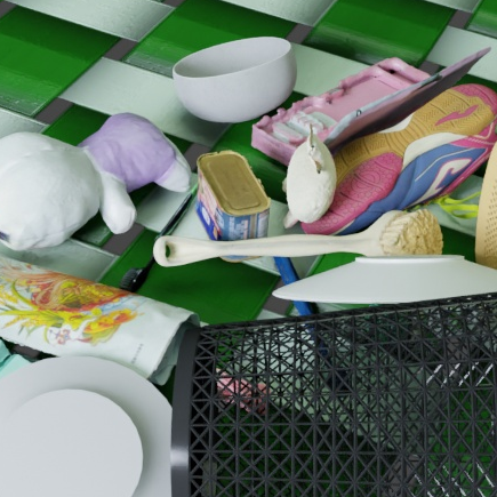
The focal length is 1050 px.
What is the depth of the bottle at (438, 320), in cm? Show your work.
Opposite edges: (366, 321), (492, 324)
Actual size parallel to the image plane ≈ 11.2 cm
Apparent size = √((492 - 366)² + (324 - 321)²) = 126 px
Distance from the camera = focal length × actual size / apparent size = 1050 × 11.2 / 126 = 93.3 cm
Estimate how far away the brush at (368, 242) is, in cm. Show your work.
Opposite edges: (154, 244), (441, 231)
Actual size parallel to the image plane ≈ 26.2 cm
Apparent size = √((441 - 154)² + (244 - 231)²) = 287 px
Distance from the camera = focal length × actual size / apparent size = 1050 × 26.2 / 287 = 95.9 cm
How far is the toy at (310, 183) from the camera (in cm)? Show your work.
Opposite edges: (311, 126), (287, 228)
Actual size parallel to the image plane ≈ 9.9 cm
Apparent size = √((311 - 287)² + (228 - 126)²) = 105 px
Distance from the camera = focal length × actual size / apparent size = 1050 × 9.9 / 105 = 99.0 cm
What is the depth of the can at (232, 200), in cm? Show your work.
Opposite edges: (229, 150), (229, 241)
Actual size parallel to the image plane ≈ 8.7 cm
Apparent size = 241 - 150 = 91 px
Distance from the camera = focal length × actual size / apparent size = 1050 × 8.7 / 91 = 100.4 cm
